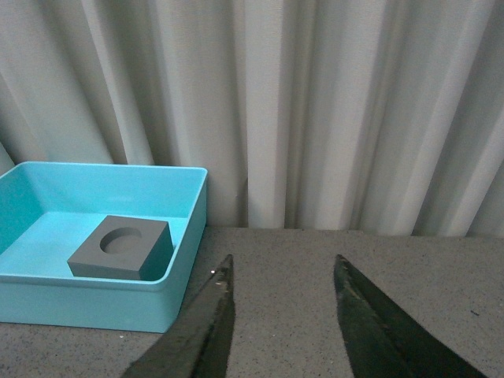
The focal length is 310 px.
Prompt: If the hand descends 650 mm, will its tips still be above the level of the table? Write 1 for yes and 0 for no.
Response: 0

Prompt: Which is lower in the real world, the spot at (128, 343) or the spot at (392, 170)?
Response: the spot at (128, 343)

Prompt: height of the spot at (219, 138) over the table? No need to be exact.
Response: 155 mm

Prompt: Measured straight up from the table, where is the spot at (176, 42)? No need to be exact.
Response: 295 mm

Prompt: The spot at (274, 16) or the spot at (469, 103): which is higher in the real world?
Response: the spot at (274, 16)

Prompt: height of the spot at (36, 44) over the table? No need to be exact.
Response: 292 mm

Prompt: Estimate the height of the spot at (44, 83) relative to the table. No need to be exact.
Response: 243 mm

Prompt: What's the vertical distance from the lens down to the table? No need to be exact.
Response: 344 mm

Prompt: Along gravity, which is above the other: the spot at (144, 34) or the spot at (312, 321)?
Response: the spot at (144, 34)

